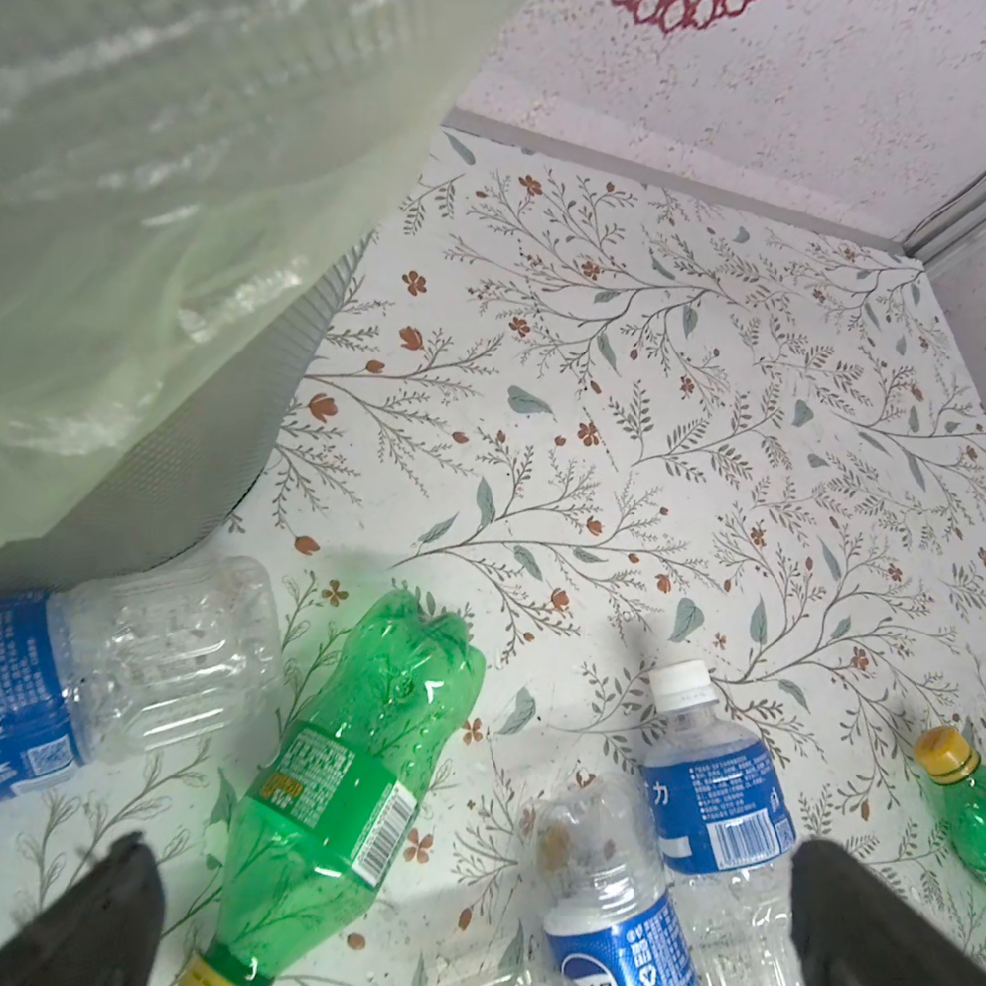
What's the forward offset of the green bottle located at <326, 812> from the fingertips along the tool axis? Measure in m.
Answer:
0.100 m.
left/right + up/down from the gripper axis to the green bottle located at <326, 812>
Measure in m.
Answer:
Left: 0.059 m and down: 0.110 m.
